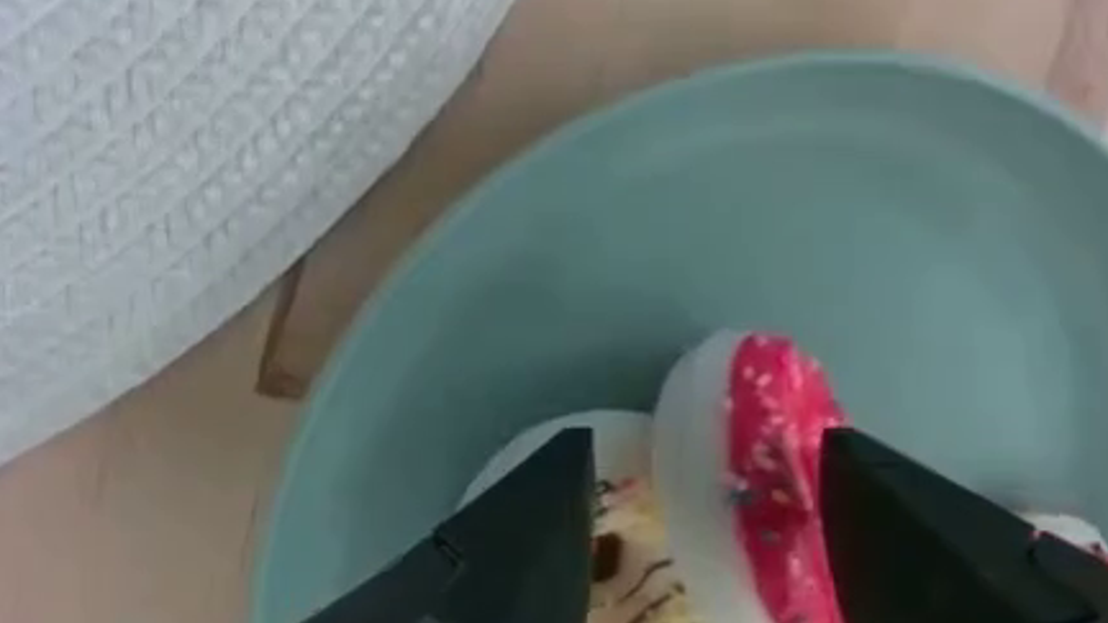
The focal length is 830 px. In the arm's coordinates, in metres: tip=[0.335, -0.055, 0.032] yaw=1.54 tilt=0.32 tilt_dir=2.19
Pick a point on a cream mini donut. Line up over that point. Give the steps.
Cream mini donut: at (624, 567)
Where the gripper would land: (715, 469)
Gap right in the picture ≈ -0.009 m
Gap up in the picture ≈ -0.019 m
Picture right, in the arm's axes = (cos(yaw), sin(yaw)) = (cos(1.54), sin(1.54)) = (0.031, 1.000)
Picture up, in the arm's axes = (-sin(yaw), cos(yaw)) = (-1.000, 0.031)
Move = gap right × picture right + gap up × picture up = -0.009 × (0.031, 1.000) + (-0.019) × (-1.000, 0.031) = (0.019, -0.010) m
New position = tip + move = (0.335, -0.055) + (0.019, -0.010) = (0.354, -0.065) m
Length of the move = √(0.019² + (-0.010)²) = 0.021 m
Lined up to begin with (within 0.02 m)? 0.021 ≥ 0.02, so no
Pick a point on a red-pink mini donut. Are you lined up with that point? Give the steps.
Red-pink mini donut: at (765, 488)
Where the gripper would land: (715, 469)
Gap right in the picture ≈ 0.005 m
Gap up in the picture ≈ -0.002 m
Picture right, in the arm's axes = (cos(yaw), sin(yaw)) = (cos(1.54), sin(1.54)) = (0.031, 1.000)
Picture up, in the arm's axes = (-sin(yaw), cos(yaw)) = (-1.000, 0.031)
Move = gap right × picture right + gap up × picture up = 0.005 × (0.031, 1.000) + (-0.002) × (-1.000, 0.031) = (0.002, 0.005) m
New position = tip + move = (0.335, -0.055) + (0.002, 0.005) = (0.337, -0.050) m
Length of the move = √(0.002² + 0.005²) = 0.005 m
Lined up (within 0.02 m)? 0.005 < 0.02, so yes
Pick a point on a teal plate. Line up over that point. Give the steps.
Teal plate: at (957, 234)
Where the gripper would land: (715, 469)
Gap right in the picture ≈ 0.054 m
Gap up in the picture ≈ 0.030 m
Picture right, in the arm's axes = (cos(yaw), sin(yaw)) = (cos(1.54), sin(1.54)) = (0.031, 1.000)
Picture up, in the arm's axes = (-sin(yaw), cos(yaw)) = (-1.000, 0.031)
Move = gap right × picture right + gap up × picture up = 0.054 × (0.031, 1.000) + 0.030 × (-1.000, 0.031) = (-0.028, 0.055) m
New position = tip + move = (0.335, -0.055) + (-0.028, 0.055) = (0.307, 0.000) m
Length of the move = √((-0.028)² + 0.055²) = 0.062 m
Lined up to begin with (within 0.02 m)? 0.062 ≥ 0.02, so no
